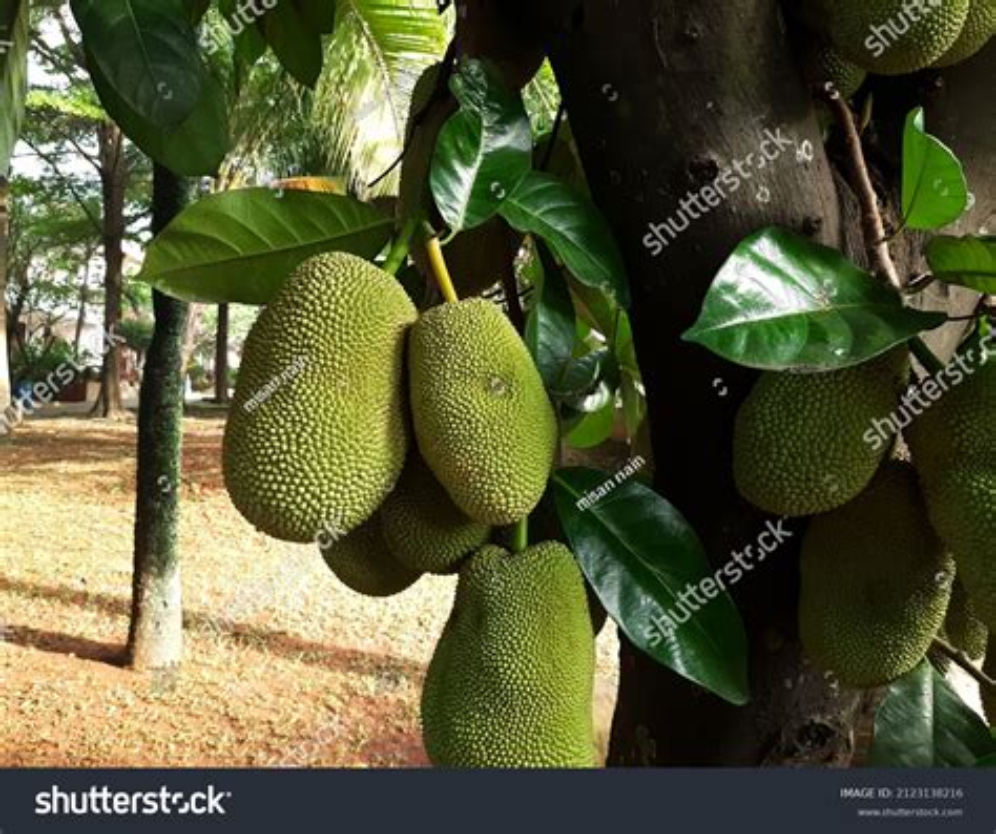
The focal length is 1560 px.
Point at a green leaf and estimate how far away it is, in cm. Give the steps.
Position in the image: (801, 307)
Edges: (707, 299), (944, 320)
Size in pixels = √((944 - 707)² + (320 - 299)²) = 238 px
Actual size ≈ 21.3 cm
Distance from the camera = focal length × actual size / size in pixels = 1560 × 21.3 / 238 = 139.6 cm
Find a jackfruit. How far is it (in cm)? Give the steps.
Position in the image: (320, 402)
Edges: (288, 540), (354, 257)
Size in pixels = √((354 - 288)² + (540 - 257)²) = 291 px
Actual size ≈ 26.9 cm
Distance from the camera = focal length × actual size / size in pixels = 1560 × 26.9 / 291 = 144.2 cm
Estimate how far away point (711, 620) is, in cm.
144.2
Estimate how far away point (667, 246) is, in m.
1.50
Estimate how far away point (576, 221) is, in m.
1.51
